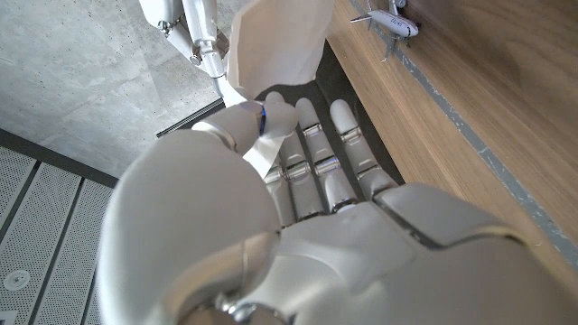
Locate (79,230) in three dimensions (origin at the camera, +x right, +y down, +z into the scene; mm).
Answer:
(-1071, 301, 1048)

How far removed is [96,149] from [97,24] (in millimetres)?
663

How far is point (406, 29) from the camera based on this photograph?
269 mm

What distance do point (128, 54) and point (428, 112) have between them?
103.3 cm

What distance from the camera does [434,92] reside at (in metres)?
0.286

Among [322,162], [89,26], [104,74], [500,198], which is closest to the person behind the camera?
[322,162]

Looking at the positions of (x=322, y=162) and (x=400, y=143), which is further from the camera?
(x=400, y=143)

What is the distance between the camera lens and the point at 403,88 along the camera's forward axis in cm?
36.7

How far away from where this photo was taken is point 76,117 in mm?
947

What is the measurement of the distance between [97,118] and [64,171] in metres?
0.390

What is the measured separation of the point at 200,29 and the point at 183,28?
4.4 centimetres

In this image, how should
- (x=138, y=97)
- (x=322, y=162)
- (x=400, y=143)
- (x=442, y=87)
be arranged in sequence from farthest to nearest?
(x=138, y=97), (x=400, y=143), (x=442, y=87), (x=322, y=162)

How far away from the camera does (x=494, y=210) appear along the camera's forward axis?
250mm

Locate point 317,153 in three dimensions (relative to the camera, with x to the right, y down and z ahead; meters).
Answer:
(0.022, -0.009, 0.133)

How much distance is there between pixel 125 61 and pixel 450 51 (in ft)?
3.471

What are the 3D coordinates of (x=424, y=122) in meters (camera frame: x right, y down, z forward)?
(0.233, -0.070, 0.333)

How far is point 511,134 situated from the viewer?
0.648 ft

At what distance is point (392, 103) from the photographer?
1.397ft

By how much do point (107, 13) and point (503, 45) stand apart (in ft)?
3.391

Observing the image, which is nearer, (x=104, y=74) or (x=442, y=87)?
(x=442, y=87)

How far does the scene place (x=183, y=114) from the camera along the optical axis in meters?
1.062

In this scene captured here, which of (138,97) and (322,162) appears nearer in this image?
(322,162)

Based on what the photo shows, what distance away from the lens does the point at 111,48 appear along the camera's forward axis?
771 mm
